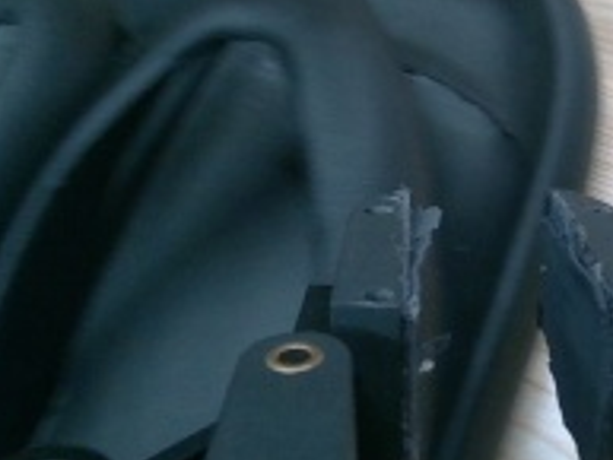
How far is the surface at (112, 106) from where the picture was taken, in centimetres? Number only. 19.8
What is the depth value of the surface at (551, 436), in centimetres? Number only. 14.3
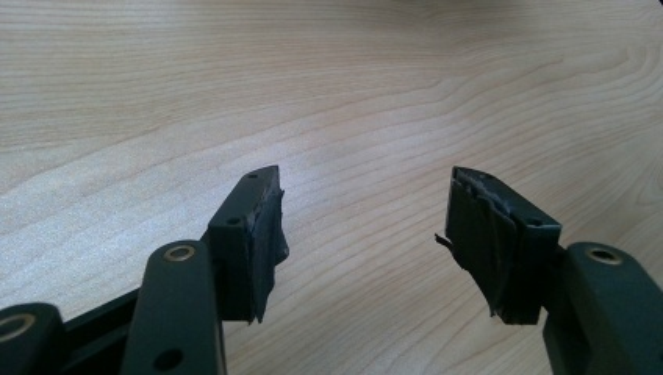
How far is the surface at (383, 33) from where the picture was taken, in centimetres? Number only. 20.3
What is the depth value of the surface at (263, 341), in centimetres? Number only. 11.9
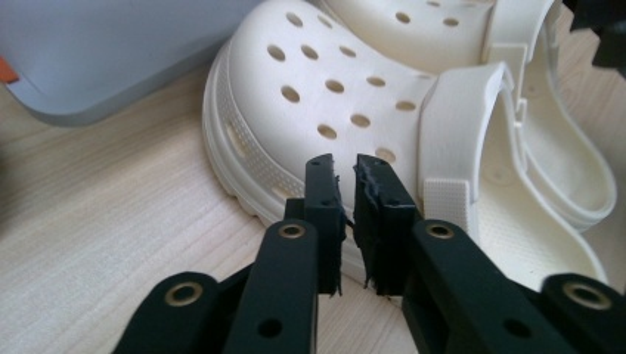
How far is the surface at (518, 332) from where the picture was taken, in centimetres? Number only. 4.8
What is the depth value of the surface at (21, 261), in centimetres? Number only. 14.1
